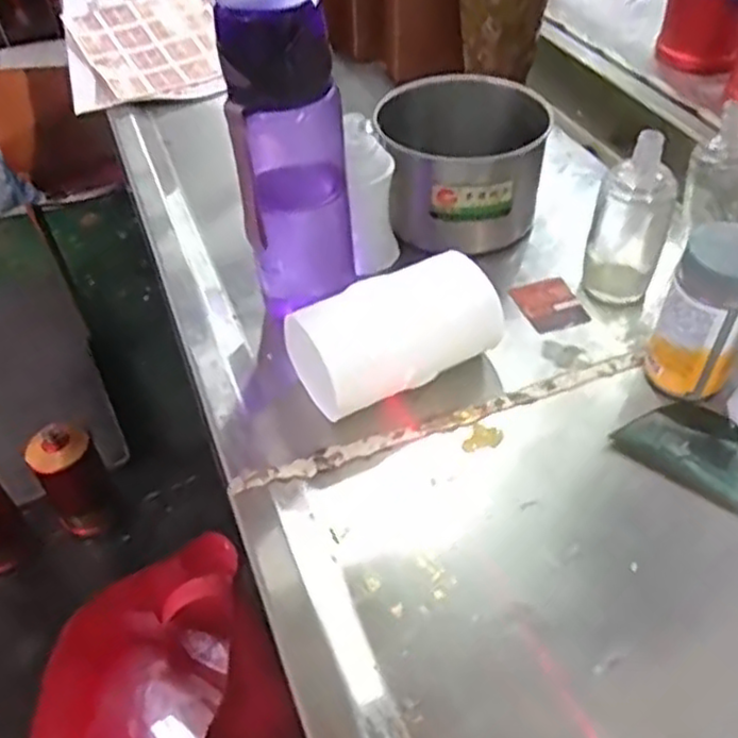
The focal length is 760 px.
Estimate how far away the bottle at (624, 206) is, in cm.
55.7
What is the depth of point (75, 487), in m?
1.054
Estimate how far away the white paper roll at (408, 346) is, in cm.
50.0
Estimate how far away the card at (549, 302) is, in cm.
57.7
